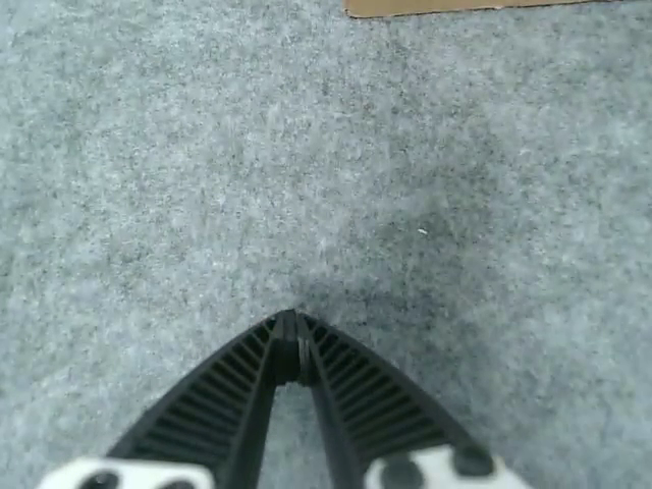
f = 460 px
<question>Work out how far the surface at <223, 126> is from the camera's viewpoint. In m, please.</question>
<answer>0.18</answer>
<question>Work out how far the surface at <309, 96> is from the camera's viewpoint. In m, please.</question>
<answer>0.18</answer>
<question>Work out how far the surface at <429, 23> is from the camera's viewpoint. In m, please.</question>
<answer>0.20</answer>
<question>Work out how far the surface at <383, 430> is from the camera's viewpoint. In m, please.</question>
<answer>0.08</answer>
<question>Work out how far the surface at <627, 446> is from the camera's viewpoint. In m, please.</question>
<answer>0.15</answer>
